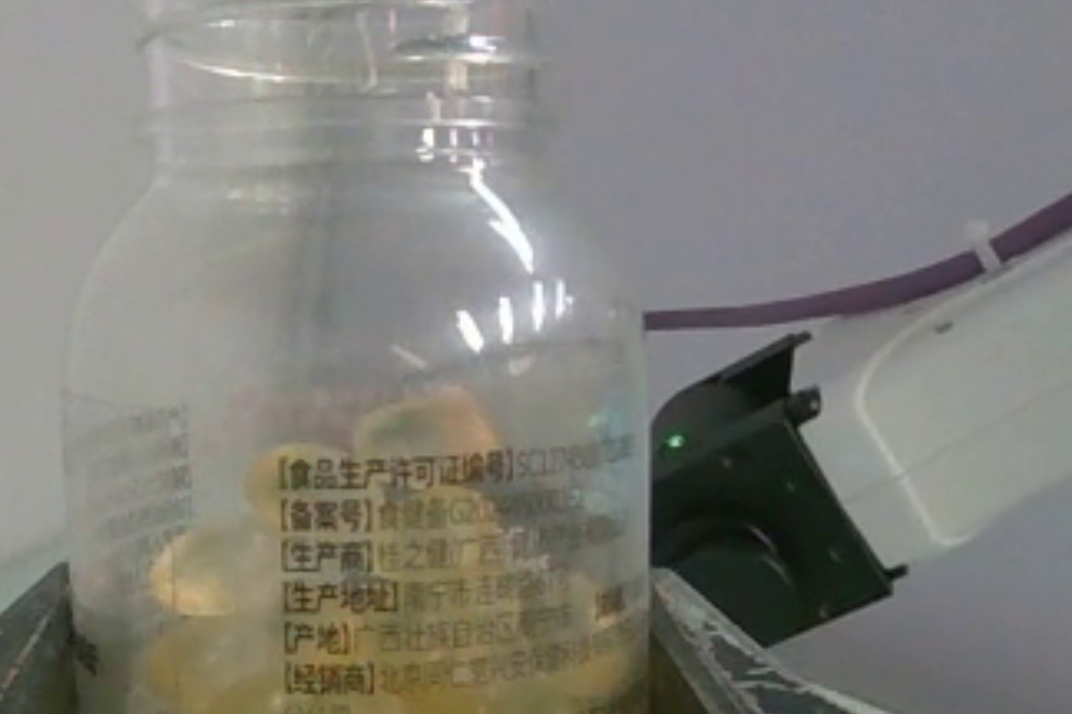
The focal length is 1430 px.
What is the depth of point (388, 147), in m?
0.110
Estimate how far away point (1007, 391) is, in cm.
34.8
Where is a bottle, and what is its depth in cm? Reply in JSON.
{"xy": [352, 368], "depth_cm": 10.7}
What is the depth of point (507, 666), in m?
0.107
